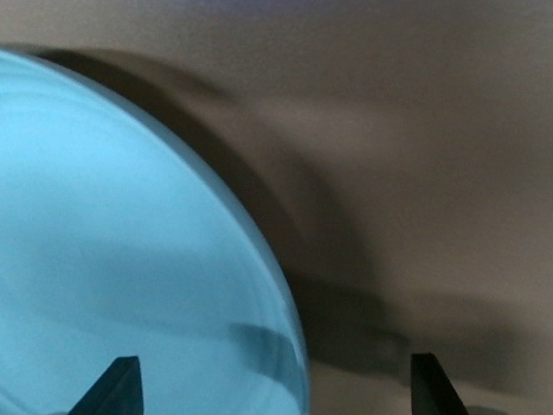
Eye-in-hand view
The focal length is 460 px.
Find a blue plate. Give the pixel, then the depth in cm.
Answer: (81,263), 18 centimetres
If I'm looking through this camera, how far away is point (431,330) in cm? Leave out the unit.
Answer: 15
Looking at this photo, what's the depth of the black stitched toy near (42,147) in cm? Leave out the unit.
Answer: No black stitched toy in view
